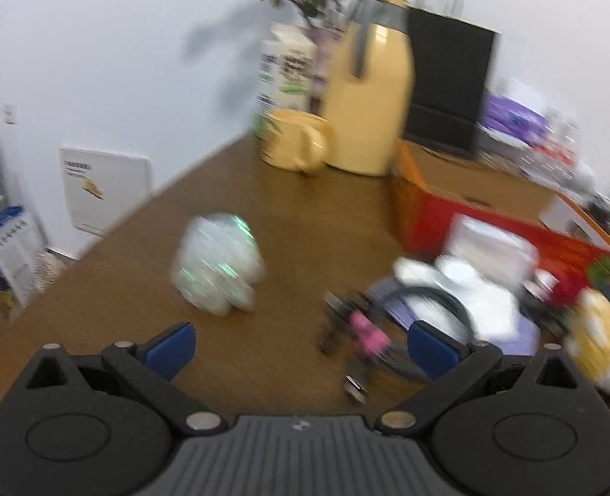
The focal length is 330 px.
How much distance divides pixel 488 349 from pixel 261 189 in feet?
1.240

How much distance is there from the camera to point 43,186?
3.364 ft

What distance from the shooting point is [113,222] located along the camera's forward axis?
40.49 inches

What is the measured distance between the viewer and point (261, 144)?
60.1 cm

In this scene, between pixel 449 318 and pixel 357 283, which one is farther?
pixel 357 283

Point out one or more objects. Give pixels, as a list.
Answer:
- plush toy (599,341)
- crumpled clear bag (220,269)
- pink tie (365,336)

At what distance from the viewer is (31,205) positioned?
1.090 meters

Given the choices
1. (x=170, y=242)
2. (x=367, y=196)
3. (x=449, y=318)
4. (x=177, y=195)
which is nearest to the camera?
(x=449, y=318)

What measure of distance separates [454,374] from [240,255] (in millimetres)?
164

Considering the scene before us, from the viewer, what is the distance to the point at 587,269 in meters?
0.312

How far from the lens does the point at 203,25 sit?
2.200 feet

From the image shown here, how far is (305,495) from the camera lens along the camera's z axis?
41 millimetres

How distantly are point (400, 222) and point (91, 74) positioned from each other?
0.994m

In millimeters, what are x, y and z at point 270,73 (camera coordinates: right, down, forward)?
(-63, -320, 551)

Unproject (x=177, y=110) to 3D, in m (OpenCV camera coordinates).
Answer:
(-0.344, -0.369, 0.797)

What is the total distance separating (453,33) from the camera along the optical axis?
500 millimetres

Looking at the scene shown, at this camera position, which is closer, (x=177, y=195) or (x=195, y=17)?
(x=177, y=195)

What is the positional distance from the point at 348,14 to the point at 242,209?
1.284 feet
